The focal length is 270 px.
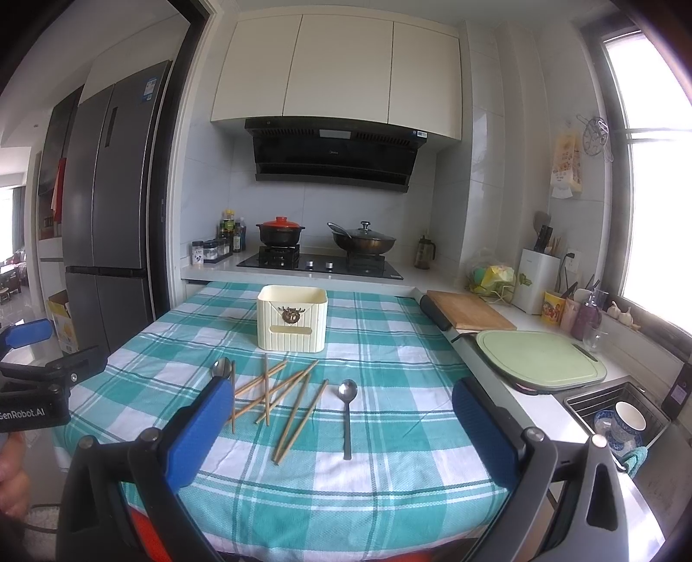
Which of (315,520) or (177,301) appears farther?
(177,301)

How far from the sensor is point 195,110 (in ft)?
2.742

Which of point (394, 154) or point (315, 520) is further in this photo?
point (394, 154)

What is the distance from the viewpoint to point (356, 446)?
14.28 inches

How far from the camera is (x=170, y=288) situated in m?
0.999

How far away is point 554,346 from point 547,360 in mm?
129

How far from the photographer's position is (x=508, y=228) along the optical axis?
1008 mm

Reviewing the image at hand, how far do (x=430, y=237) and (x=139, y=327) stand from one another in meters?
1.722

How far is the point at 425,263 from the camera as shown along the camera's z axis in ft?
4.919

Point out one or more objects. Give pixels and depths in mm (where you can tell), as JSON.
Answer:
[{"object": "wooden board", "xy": [469, 316], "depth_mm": 733}, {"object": "green cutting board", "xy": [541, 359], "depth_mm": 499}, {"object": "teal checked tablecloth", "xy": [389, 337], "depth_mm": 742}, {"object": "cream utensil box", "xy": [292, 317], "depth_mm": 591}, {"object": "sink", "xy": [619, 419]}]

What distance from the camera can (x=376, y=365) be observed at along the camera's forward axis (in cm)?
59.8

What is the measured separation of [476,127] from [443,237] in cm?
62.9

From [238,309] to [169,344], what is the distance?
0.295m

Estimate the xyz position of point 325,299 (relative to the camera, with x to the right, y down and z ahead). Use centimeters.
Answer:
(-4.0, 0.2, 65.0)

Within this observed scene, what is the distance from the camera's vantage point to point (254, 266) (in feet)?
3.758

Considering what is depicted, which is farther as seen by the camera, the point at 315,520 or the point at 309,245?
the point at 309,245

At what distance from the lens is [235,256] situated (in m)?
1.365

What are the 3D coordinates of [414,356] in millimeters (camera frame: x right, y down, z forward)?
(186, 146, 649)
